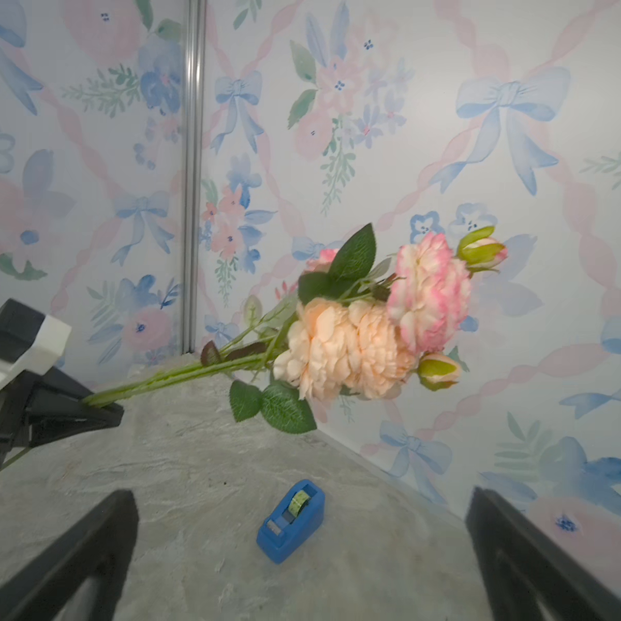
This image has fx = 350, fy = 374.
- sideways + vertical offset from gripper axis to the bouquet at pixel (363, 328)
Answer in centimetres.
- right: 3.3 centimetres; down: 2.1 centimetres
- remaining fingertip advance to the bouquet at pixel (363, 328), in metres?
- 0.131 metres
